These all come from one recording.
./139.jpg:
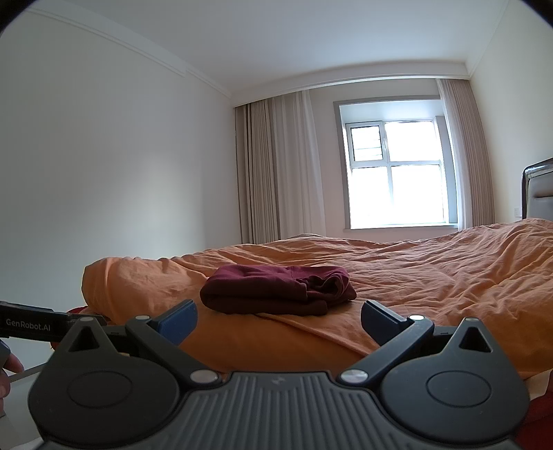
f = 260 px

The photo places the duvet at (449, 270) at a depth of 0.6 metres.
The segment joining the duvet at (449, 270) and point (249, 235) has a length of 3.0 metres.
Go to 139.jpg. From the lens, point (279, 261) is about 0.9 metres away.
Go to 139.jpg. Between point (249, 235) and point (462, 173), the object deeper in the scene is point (249, 235).
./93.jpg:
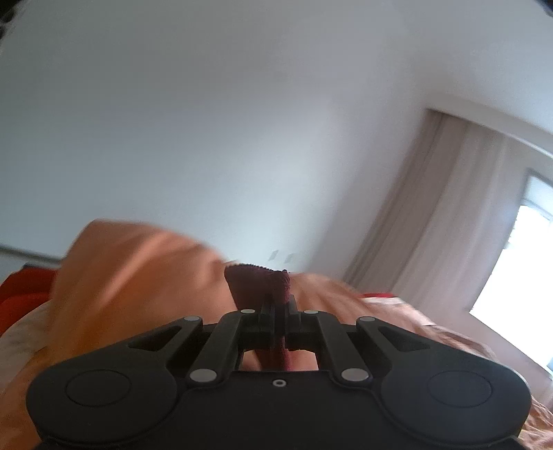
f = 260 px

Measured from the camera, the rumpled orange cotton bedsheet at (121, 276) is 0.2 metres away.
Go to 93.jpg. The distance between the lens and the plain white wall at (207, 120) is 1.2 metres.
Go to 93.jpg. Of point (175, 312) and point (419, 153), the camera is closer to point (175, 312).
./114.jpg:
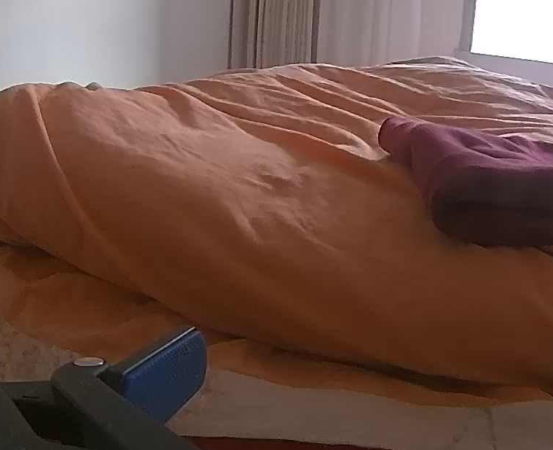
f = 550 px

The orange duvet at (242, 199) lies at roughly 0.4 metres from the camera.
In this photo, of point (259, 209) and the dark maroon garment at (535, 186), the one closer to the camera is the dark maroon garment at (535, 186).
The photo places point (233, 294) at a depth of 0.4 metres.
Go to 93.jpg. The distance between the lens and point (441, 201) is 2.3 metres.
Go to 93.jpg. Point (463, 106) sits 2.1 metres from the camera.
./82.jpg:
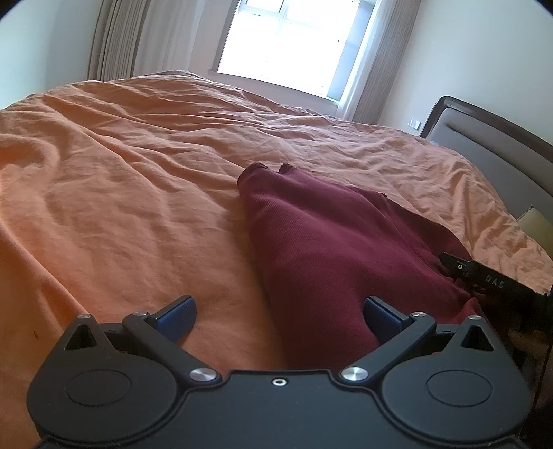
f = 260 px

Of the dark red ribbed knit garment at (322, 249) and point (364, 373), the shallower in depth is point (364, 373).
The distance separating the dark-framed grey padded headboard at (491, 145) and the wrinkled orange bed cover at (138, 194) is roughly 1.8 metres.
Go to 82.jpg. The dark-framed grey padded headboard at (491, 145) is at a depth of 1.1 metres.
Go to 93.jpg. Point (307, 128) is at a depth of 1.6 metres.
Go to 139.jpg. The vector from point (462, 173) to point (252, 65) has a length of 2.7 metres.
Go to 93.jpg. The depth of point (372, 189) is 2.4 metres.
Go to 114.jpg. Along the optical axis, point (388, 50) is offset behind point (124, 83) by 0.6 metres.
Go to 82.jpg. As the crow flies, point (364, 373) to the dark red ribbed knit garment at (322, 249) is 0.1 metres.
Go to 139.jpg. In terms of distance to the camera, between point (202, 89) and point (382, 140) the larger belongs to point (382, 140).
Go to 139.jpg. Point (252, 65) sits 2.5 metres from the camera.
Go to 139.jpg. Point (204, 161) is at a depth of 2.7 metres.
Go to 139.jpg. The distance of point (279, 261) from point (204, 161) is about 2.2 metres.
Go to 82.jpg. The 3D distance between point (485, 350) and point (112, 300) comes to 0.2 metres.
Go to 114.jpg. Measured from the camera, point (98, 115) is 0.6 metres away.
